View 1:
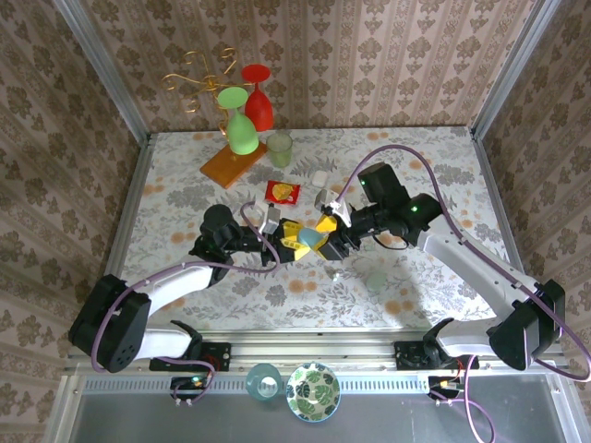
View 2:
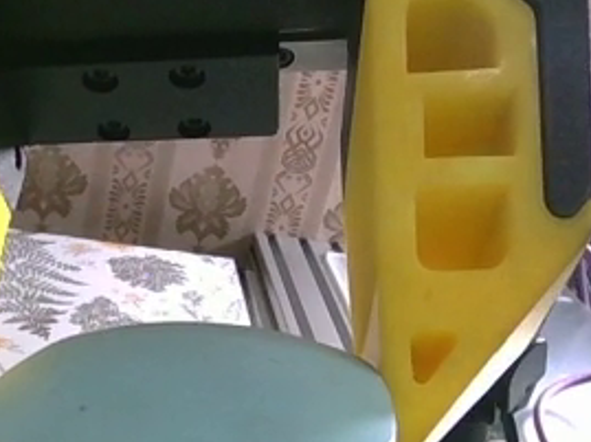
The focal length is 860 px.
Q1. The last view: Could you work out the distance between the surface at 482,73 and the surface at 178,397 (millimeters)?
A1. They're about 56 mm apart.

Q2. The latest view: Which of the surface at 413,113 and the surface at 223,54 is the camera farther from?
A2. The farther one is the surface at 223,54.

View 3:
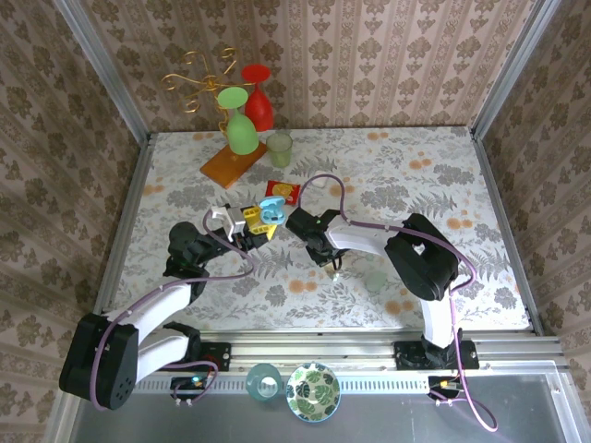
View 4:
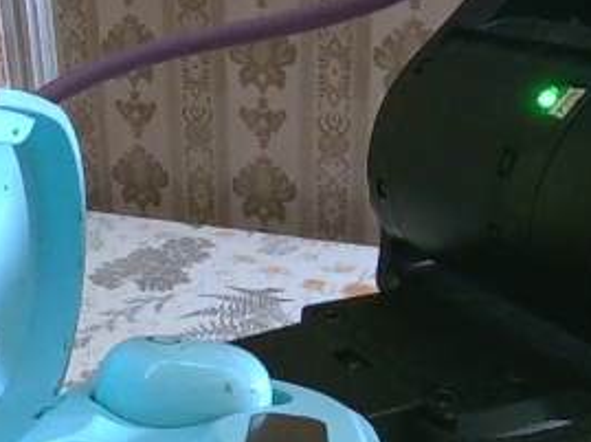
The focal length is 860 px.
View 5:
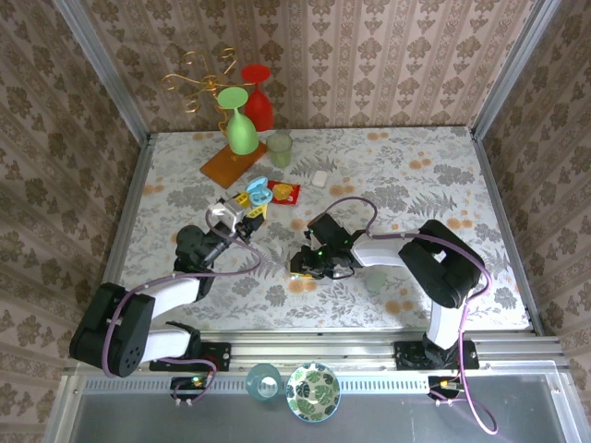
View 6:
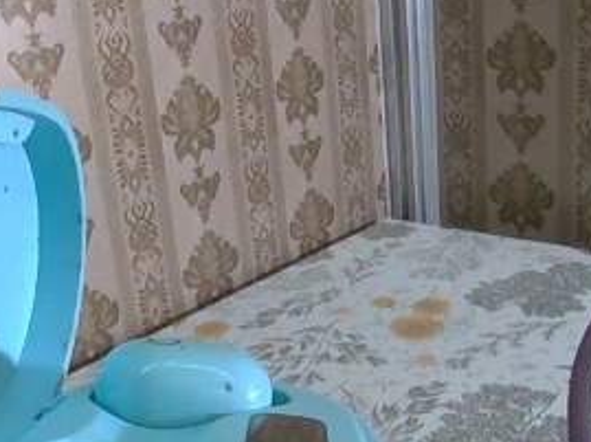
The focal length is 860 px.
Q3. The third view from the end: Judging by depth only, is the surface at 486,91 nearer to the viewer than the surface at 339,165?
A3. Yes.

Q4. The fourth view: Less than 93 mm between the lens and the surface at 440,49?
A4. No.

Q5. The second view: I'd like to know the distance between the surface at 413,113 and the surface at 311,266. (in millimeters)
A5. The distance is about 628 mm.

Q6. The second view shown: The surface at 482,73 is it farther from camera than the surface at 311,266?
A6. No.

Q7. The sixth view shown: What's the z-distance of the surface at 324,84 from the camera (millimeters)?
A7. Depth: 852 mm.

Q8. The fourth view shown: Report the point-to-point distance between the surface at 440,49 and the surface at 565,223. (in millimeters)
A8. It comes to 59 mm.

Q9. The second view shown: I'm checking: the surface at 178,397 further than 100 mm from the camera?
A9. No.

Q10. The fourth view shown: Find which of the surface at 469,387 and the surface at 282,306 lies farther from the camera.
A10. Probably the surface at 282,306.

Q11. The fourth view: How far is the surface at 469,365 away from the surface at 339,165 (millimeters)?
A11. It comes to 669 mm.

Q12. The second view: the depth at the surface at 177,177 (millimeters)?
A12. 734 mm from the camera.

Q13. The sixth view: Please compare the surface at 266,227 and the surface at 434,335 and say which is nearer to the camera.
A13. The closer one is the surface at 434,335.

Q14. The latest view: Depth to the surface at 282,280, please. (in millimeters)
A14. The surface at 282,280 sits about 784 mm away.

